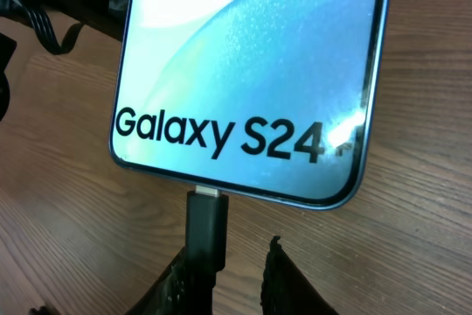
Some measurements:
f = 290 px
fingertips to the phone under 0.08 m? (Y/N)
Answer: Y.
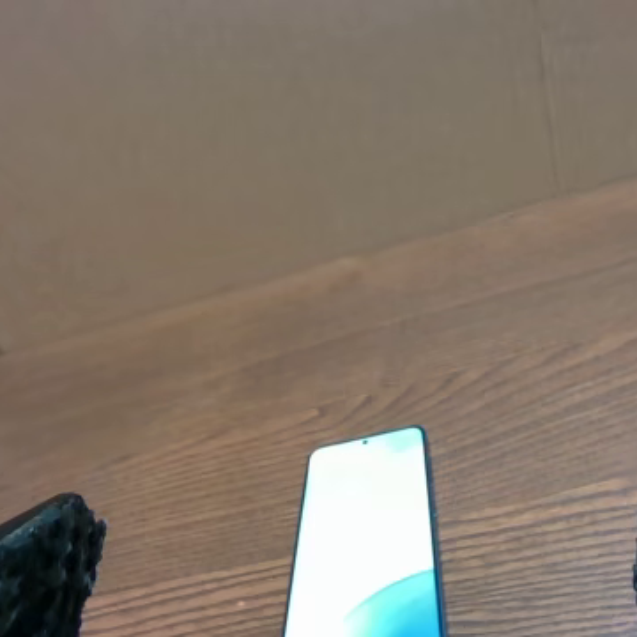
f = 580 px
fingertips to the phone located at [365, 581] under 0.082 m? (Y/N)
Answer: N.
